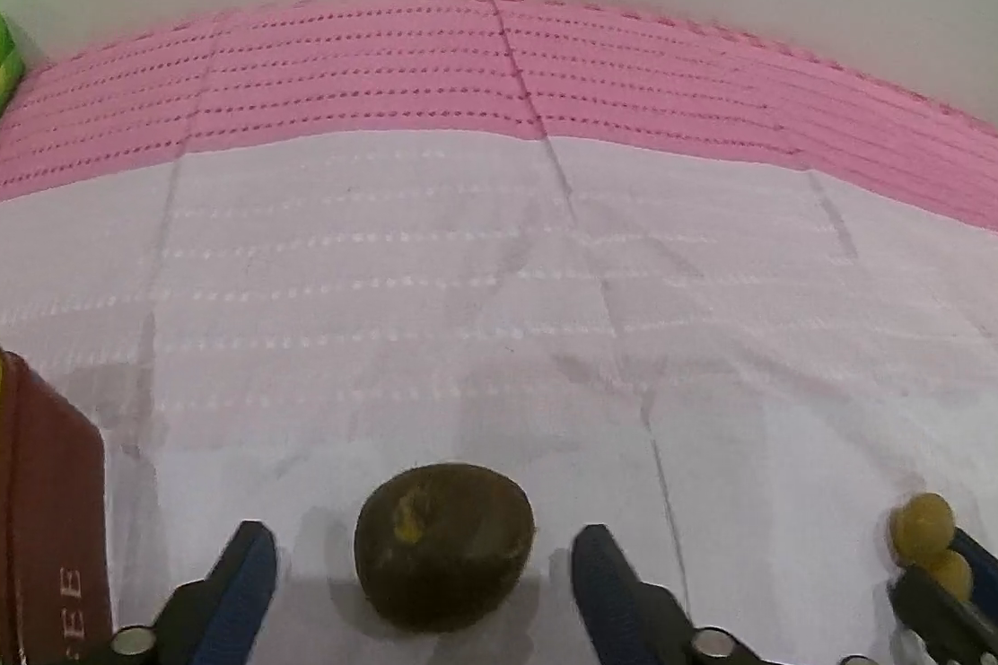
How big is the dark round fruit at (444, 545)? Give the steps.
Real size ≈ 3.8 cm
Endpoints: (444, 463), (444, 631)
Size in pixels = 631 - 463 = 168 px
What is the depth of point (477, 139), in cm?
21.0
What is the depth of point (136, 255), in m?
0.182
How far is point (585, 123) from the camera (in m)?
0.218
